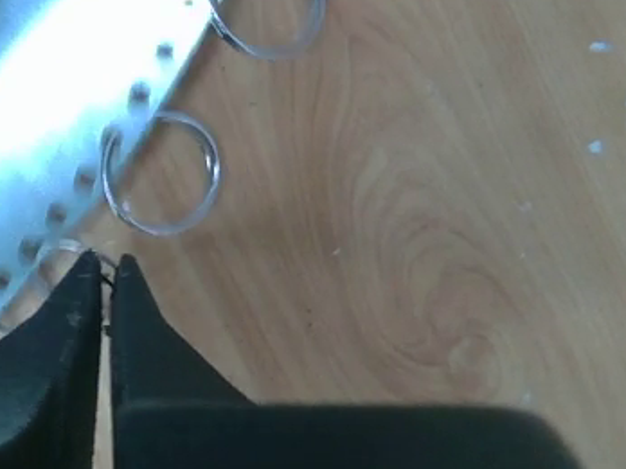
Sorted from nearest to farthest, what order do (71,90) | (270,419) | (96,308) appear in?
1. (270,419)
2. (96,308)
3. (71,90)

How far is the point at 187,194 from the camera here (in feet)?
0.504

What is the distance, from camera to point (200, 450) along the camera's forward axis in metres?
0.033

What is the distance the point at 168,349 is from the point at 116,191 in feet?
0.211

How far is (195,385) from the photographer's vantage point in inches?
3.35

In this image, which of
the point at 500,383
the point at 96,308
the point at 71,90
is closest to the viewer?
the point at 96,308

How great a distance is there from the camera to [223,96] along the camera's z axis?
0.484 ft

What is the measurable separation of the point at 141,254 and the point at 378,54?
0.200 ft

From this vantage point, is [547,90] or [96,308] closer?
[96,308]

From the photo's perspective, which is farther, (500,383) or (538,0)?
(500,383)

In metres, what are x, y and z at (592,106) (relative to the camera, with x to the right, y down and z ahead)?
(0.049, -0.023, 0.151)

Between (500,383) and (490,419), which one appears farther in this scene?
(500,383)

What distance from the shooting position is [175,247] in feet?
0.515

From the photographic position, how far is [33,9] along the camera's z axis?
5.42 inches

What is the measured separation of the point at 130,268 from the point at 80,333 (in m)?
0.033

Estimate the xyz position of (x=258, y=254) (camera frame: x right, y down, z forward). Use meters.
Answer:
(-0.011, 0.004, 0.158)

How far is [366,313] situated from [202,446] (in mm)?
131

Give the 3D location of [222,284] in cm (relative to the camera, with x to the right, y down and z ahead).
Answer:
(-1.9, 1.0, 16.0)

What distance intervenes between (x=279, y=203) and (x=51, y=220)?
46 mm

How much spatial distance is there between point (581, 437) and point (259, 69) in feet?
0.321

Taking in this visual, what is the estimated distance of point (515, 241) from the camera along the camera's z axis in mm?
159

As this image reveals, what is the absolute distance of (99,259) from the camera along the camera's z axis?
6.12 inches

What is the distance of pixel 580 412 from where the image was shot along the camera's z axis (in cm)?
17.1
